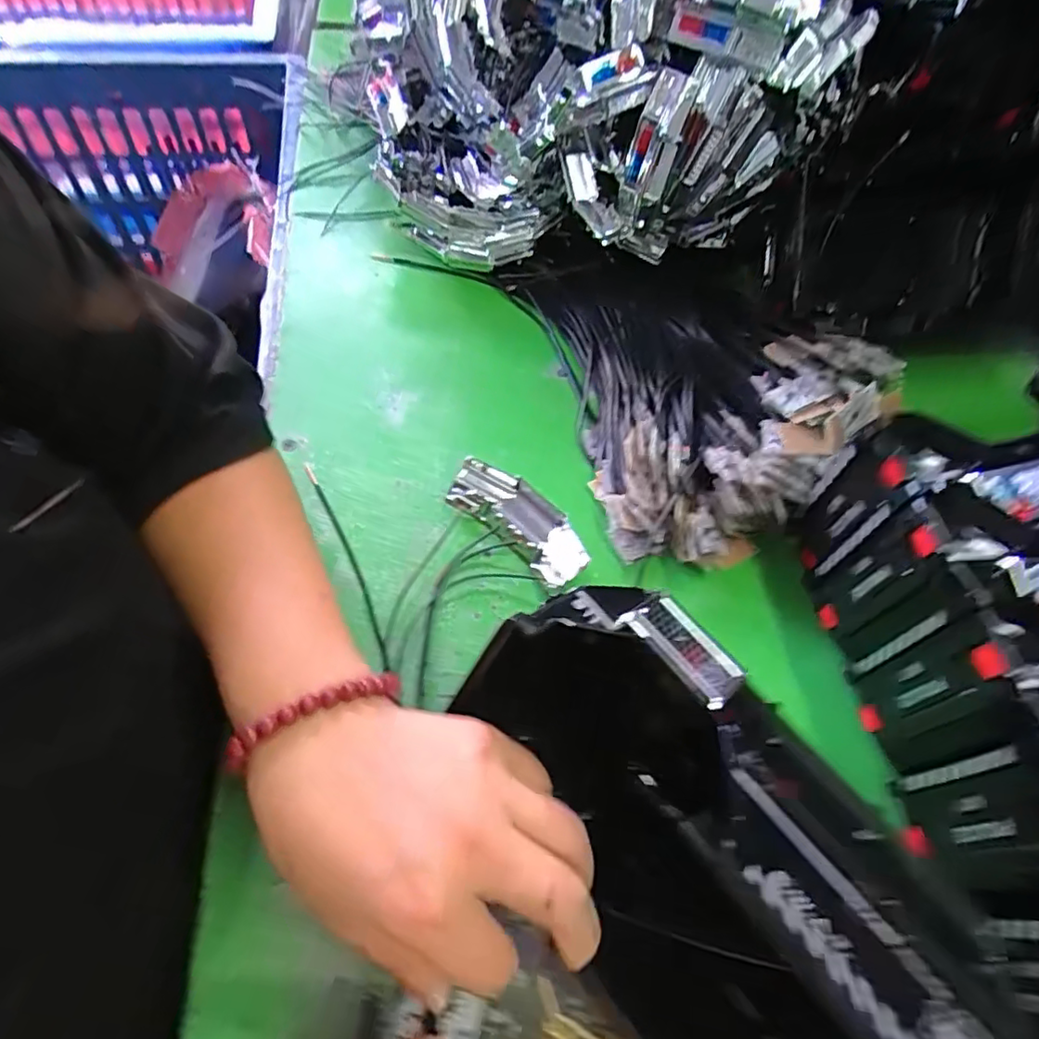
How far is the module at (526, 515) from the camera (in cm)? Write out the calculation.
Endpoints: (460, 467), (582, 571)
True size ≈ 9.8 cm
Apparent size = √((582 − 460)² + (571 − 467)²) = 160 px
Focal length ≈ 610 px
Depth = focal length × true size / apparent size = 610 × 9.8 / 160 = 37.4 cm
